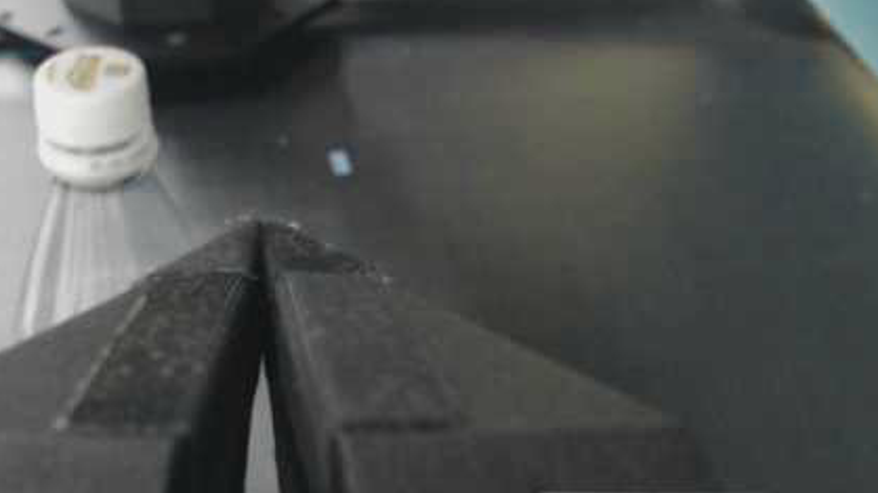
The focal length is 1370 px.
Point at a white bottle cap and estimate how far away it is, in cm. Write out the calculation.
Pixel: (93, 97)
Edges: (89, 47), (101, 187)
Apparent size = √((101 - 89)² + (187 - 47)²) = 141 px
Real size ≈ 3.8 cm
Depth = focal length · real size / apparent size = 1370 · 3.8 / 141 = 36.9 cm
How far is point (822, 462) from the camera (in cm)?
50.7
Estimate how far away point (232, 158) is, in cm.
72.5
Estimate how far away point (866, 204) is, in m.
0.654
